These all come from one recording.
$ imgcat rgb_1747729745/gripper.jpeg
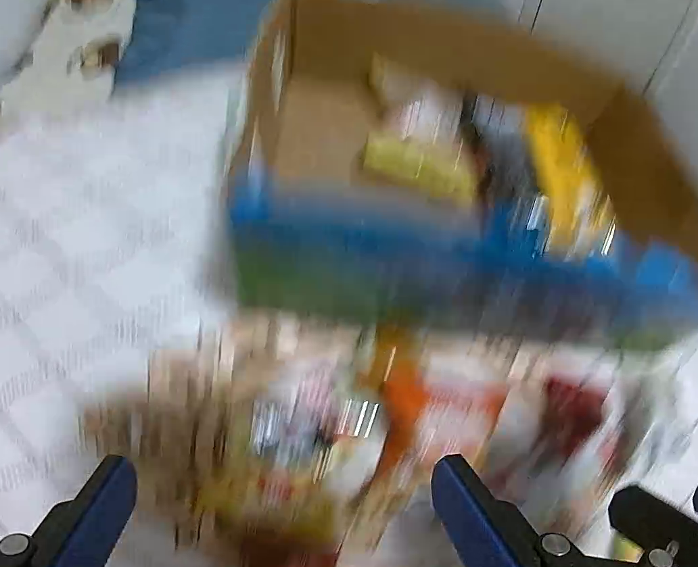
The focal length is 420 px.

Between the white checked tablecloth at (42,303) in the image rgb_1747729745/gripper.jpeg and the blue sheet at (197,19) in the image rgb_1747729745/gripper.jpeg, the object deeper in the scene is the blue sheet.
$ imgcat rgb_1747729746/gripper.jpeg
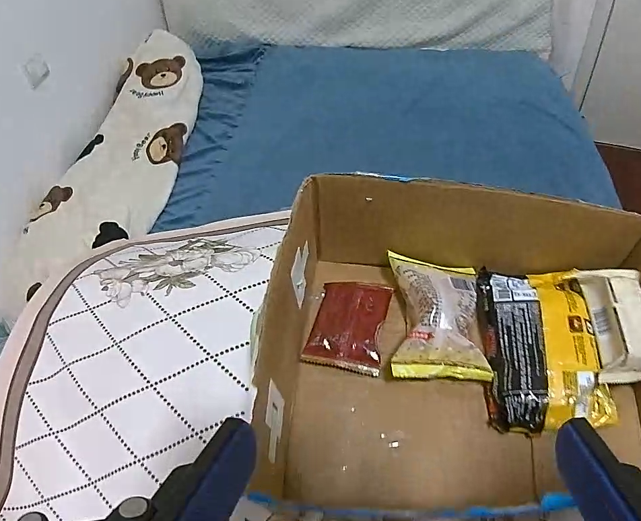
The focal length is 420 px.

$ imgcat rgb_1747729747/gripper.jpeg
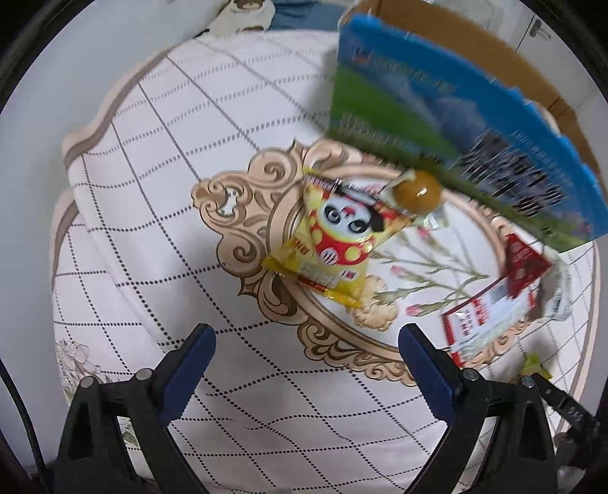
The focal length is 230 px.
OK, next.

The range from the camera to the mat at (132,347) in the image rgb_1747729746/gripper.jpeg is 34 cm.
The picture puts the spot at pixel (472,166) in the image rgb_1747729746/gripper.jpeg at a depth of 92 cm.
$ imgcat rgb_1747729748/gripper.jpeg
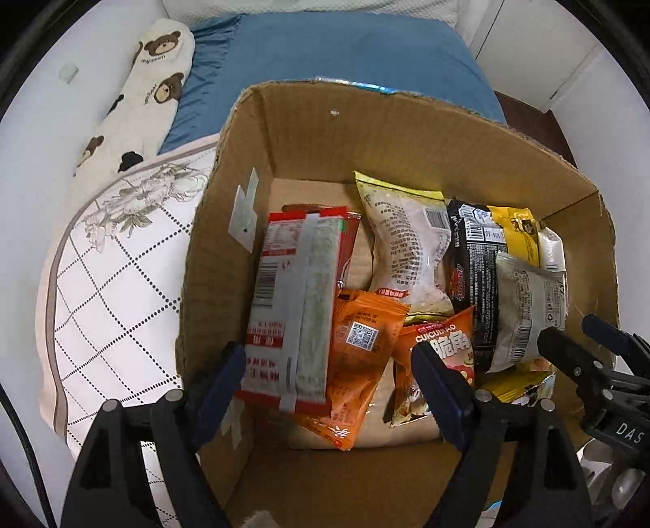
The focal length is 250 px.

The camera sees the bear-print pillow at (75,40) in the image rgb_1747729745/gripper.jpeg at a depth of 79 cm.
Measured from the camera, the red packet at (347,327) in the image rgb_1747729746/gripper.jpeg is 34 cm away.
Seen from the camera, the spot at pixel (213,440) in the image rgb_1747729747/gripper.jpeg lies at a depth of 17 cm.
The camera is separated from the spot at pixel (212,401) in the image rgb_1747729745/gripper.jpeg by 22 cm.
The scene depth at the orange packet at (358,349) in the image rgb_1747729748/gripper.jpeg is 14 cm.
